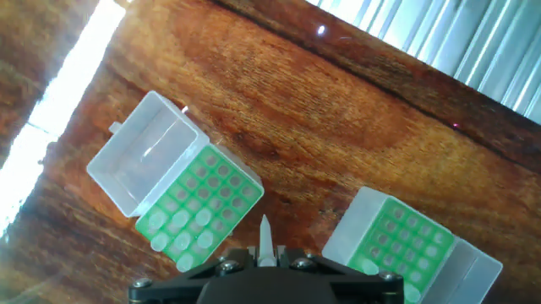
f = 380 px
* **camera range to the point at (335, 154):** 56 cm
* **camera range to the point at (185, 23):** 54 cm
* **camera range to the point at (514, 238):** 57 cm
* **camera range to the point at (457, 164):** 56 cm
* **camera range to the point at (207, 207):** 42 cm
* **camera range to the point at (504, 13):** 55 cm
